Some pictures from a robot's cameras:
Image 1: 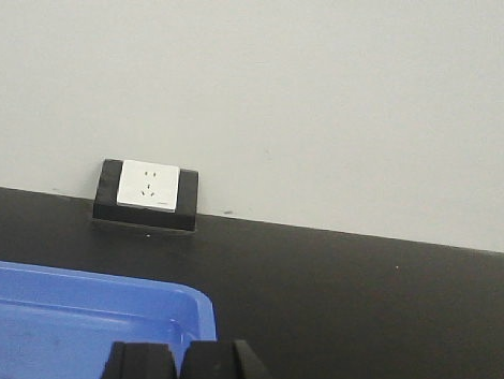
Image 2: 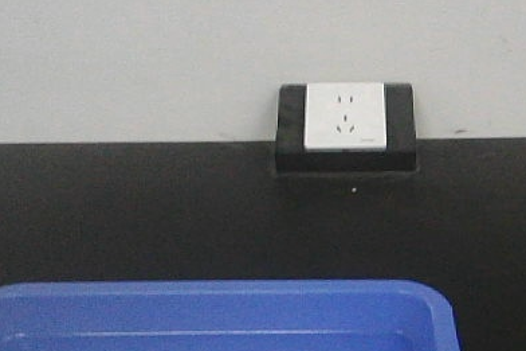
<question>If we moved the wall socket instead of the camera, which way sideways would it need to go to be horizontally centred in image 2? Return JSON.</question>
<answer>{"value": "left"}</answer>
